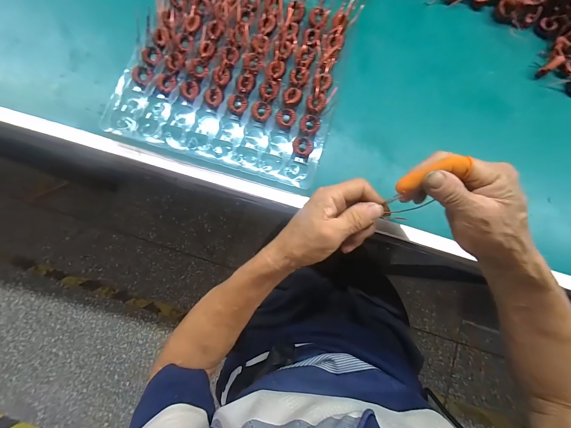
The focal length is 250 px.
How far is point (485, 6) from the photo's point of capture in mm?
396

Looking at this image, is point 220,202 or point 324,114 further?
point 220,202

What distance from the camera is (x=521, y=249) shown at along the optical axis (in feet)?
0.688

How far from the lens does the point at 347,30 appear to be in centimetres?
36.6

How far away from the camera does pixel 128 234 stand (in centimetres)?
102.1

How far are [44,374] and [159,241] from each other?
1.947ft

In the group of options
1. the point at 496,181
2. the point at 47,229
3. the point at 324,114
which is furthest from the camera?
the point at 47,229

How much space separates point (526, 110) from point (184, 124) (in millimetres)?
493

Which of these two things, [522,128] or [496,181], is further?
[522,128]

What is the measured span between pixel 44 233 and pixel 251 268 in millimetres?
1166

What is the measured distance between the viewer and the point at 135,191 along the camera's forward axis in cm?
105.1

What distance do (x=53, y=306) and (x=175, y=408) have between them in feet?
3.442

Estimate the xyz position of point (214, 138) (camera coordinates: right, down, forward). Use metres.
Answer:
(-0.094, -0.101, 0.327)

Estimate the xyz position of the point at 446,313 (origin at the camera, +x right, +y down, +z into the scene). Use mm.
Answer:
(658, 407, 1008)

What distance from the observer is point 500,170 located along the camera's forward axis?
20.6 cm

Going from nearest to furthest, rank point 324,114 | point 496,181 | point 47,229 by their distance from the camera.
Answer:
point 496,181, point 324,114, point 47,229

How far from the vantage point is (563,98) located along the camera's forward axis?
1.200ft

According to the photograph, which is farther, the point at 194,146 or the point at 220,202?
the point at 220,202

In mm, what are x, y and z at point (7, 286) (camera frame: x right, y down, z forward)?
(-1060, 275, 937)

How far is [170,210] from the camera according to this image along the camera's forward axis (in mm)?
1041

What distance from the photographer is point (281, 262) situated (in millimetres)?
253

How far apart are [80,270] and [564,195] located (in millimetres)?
1369

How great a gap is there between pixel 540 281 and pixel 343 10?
0.414 meters
